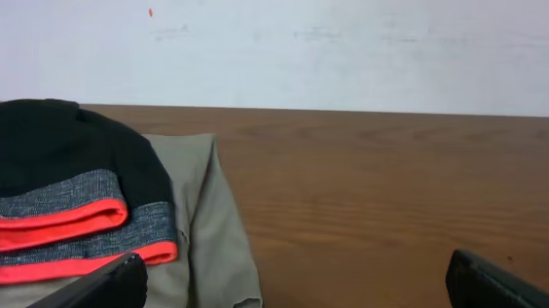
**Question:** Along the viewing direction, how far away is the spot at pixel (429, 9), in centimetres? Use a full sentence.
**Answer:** The depth of the spot at pixel (429, 9) is 53.1 centimetres.

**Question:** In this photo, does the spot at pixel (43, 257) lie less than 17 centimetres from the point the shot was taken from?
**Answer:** No

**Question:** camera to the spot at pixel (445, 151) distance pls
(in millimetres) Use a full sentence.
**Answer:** The estimated depth of the spot at pixel (445, 151) from the camera is 491 millimetres.

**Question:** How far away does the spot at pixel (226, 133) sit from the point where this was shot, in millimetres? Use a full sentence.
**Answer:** The spot at pixel (226, 133) lies at roughly 518 millimetres from the camera.

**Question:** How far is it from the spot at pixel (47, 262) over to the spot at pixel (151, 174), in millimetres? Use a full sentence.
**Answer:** From the spot at pixel (47, 262) to the spot at pixel (151, 174) it is 99 millimetres.

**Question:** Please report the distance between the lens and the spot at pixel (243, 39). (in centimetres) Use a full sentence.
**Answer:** The z-distance from the camera to the spot at pixel (243, 39) is 55.9 centimetres.

